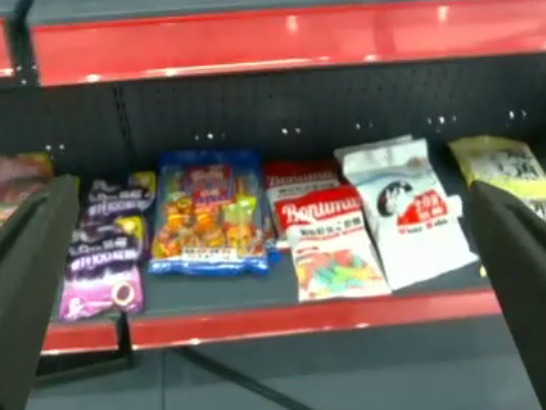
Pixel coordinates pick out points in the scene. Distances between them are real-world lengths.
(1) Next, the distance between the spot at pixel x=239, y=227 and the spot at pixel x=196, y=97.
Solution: 8.4 inches
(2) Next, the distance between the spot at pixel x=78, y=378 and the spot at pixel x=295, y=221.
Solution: 23.0 inches
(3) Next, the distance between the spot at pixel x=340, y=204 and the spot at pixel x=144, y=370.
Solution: 22.1 inches
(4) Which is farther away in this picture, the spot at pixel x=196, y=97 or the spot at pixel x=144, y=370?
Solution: The spot at pixel x=144, y=370
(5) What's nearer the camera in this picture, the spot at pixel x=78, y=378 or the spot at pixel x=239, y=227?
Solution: The spot at pixel x=239, y=227
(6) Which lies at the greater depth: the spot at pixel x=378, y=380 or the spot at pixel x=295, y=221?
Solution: The spot at pixel x=378, y=380
